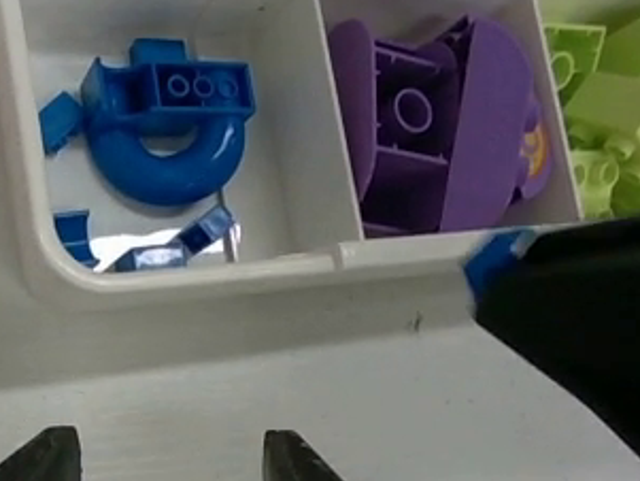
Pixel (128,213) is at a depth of 24.7 centimetres.
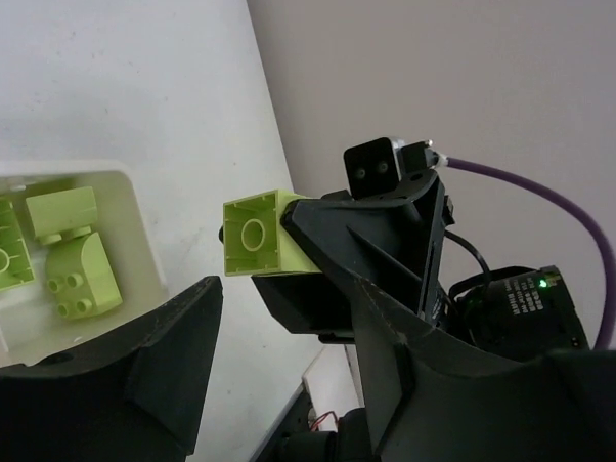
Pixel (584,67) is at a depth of 55.5 centimetres.
